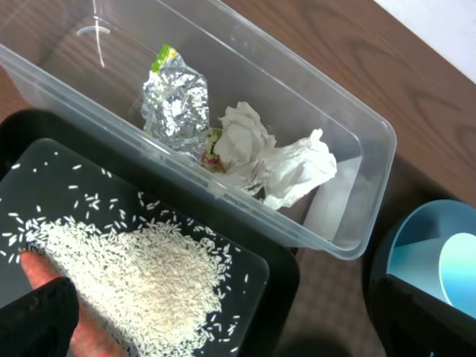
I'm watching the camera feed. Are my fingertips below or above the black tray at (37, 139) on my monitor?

below

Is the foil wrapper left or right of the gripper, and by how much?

4.0 centimeters to the left

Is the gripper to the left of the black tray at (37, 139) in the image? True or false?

false

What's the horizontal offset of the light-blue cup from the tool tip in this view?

22.5 centimeters to the right

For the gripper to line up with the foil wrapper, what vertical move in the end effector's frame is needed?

2.1 centimeters up

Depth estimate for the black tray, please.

27.1 centimeters

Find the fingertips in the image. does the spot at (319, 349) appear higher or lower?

lower

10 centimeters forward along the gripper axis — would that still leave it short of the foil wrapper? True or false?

true

